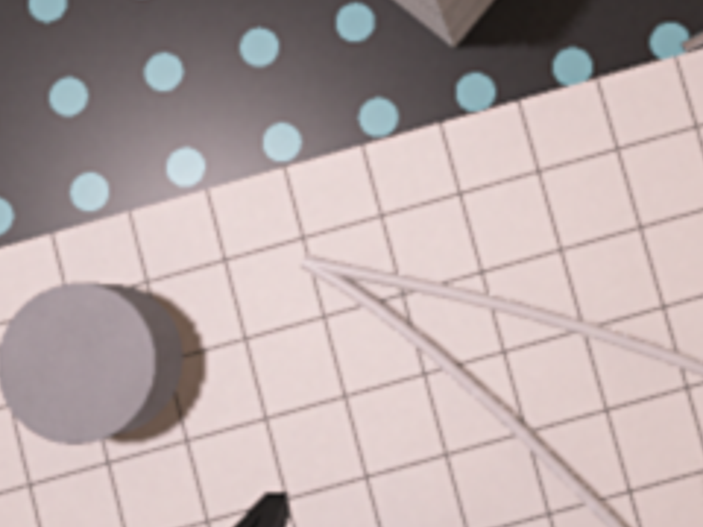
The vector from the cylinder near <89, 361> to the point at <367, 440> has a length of 9.5 cm.
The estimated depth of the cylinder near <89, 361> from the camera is 32.3 cm.
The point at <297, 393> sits 33.1 cm from the camera.
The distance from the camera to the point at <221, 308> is 33.8 cm.
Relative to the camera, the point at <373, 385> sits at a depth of 32.6 cm.
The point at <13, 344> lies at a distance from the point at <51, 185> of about 6.0 cm.
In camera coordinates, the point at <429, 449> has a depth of 32.1 cm.
